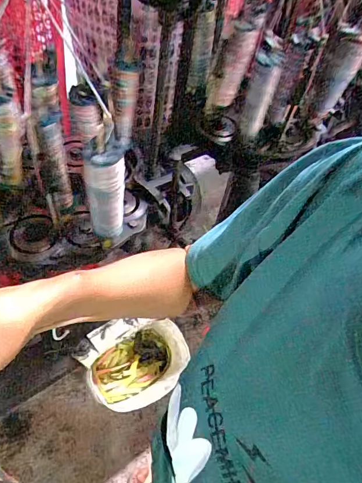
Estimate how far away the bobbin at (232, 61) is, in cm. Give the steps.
Endpoints: (247, 21), (211, 113)
Actual size ~ 18.9 cm
Size in pixels = sqrt((247 - 211)**2 + (113 - 21)**2) = 99 px
Focal length ~ 370 px
Depth = focal length * actual size / size in pixels = 370 * 18.9 / 99 = 70.6 cm
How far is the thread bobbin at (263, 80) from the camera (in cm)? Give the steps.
Endpoints: (273, 34), (246, 142)
Actual size ~ 19.5 cm
Size in pixels = sqrt((273 - 246)**2 + (142 - 34)**2) = 111 px
Depth = focal length * actual size / size in pixels = 370 * 19.5 / 111 = 65.0 cm
